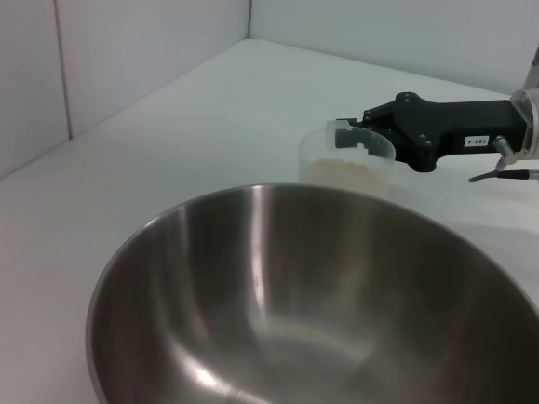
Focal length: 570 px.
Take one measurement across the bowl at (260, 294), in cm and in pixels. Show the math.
Physical size: about 21.9 cm
Edge pixels: (94, 294), (523, 294)
Size in pixels = 523 - 94 = 429 px
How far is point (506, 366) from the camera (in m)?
0.299
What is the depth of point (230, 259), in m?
0.365
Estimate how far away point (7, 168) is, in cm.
51.3
